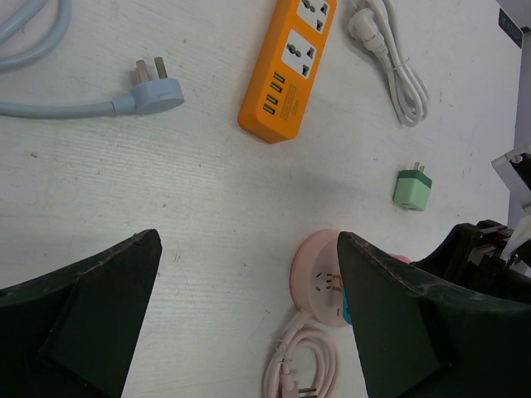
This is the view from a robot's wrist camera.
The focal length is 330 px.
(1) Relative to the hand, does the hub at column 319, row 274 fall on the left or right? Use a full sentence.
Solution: Relative to the gripper, the hub at column 319, row 274 is on the right.
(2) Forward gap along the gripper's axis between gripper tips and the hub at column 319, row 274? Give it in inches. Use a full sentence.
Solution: The forward distance from the fingertips along the tool axis to the hub at column 319, row 274 is 2.6 inches.
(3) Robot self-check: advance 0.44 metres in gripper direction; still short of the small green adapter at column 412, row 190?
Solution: nope
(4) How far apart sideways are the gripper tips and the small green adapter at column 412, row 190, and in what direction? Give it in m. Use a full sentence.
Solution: With respect to the gripper tips, the lateral displacement of the small green adapter at column 412, row 190 is 0.198 metres to the right.
